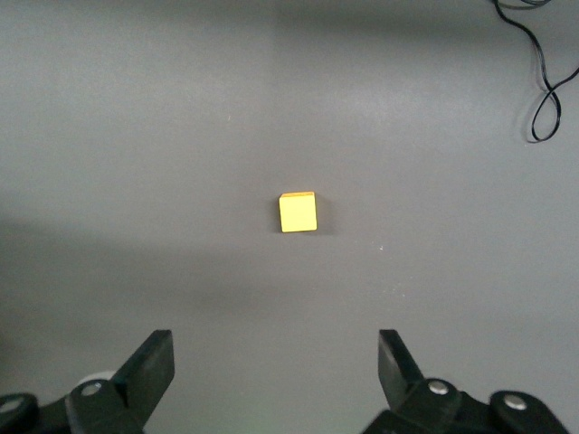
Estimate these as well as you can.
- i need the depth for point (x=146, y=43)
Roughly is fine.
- Along the camera's viewing axis, point (x=146, y=43) is 516 mm out.
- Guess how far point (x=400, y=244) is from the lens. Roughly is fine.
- Seen from the camera, point (x=400, y=244) lies at a depth of 553 mm.
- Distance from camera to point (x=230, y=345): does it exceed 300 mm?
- yes
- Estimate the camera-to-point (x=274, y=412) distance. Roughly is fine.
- Point (x=274, y=412) is at a depth of 618 mm.
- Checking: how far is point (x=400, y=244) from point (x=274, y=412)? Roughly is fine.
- Measured point to point, point (x=400, y=244) and point (x=274, y=412) are 371 mm apart.
